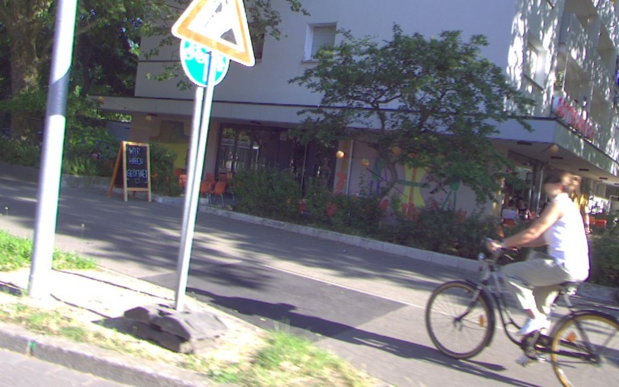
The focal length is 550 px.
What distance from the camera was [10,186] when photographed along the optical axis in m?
14.1

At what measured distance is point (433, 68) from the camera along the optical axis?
9415 millimetres

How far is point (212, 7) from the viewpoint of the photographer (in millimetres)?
4297

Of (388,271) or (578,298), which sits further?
(388,271)

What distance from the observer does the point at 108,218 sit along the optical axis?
34.5ft

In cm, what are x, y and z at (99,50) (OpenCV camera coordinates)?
(-1184, -780, 3192)

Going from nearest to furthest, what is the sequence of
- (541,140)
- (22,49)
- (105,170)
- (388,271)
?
(388,271)
(541,140)
(105,170)
(22,49)

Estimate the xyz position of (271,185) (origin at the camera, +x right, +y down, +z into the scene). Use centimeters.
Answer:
(-89, -20, 1330)

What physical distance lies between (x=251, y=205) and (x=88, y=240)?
4367 millimetres

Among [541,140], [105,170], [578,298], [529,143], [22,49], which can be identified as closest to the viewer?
[578,298]

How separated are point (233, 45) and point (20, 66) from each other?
15.6 meters

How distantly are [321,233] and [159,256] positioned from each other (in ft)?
12.9

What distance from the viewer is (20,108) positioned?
51.4 feet

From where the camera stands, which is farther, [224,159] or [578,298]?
[224,159]

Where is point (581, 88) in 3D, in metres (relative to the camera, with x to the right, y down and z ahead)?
(11.80, -4.40, 22.70)

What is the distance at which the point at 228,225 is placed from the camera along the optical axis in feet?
37.6

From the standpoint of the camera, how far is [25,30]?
17337mm

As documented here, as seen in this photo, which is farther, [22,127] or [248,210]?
[22,127]

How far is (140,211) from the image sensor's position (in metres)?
12.1

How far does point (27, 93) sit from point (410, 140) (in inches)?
459

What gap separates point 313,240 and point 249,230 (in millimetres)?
1295

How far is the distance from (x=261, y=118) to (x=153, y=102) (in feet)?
17.9

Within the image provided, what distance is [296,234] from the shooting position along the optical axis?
436 inches
